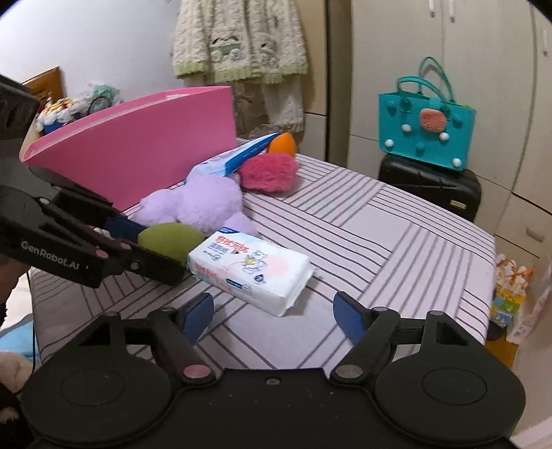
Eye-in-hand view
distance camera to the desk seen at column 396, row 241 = 210 millimetres.
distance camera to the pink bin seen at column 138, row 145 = 249 millimetres.
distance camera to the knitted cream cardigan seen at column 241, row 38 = 756 millimetres.
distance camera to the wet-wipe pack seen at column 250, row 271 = 162 millimetres.
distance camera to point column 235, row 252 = 175 millimetres.
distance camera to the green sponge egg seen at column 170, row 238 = 173 millimetres.
